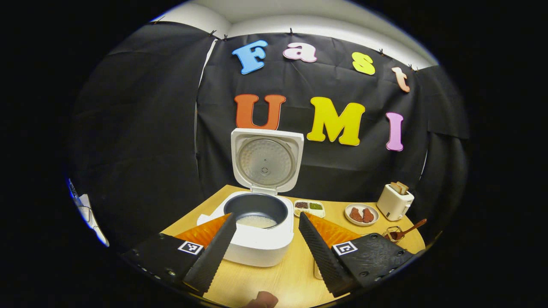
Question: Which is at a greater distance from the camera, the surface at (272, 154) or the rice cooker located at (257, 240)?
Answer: The surface at (272, 154) is deeper.

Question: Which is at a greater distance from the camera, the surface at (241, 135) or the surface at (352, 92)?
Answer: The surface at (352, 92) is deeper.

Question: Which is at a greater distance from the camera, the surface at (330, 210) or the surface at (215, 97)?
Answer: The surface at (215, 97) is deeper.

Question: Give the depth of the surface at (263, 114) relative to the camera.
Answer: It's roughly 76.0 centimetres from the lens.

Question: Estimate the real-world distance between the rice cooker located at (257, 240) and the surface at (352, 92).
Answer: Somewhere around 92.0 centimetres.

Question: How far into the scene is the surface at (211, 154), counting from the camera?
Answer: Around 85.5 centimetres.

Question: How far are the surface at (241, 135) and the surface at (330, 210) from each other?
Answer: Roughly 56.8 centimetres in a straight line.

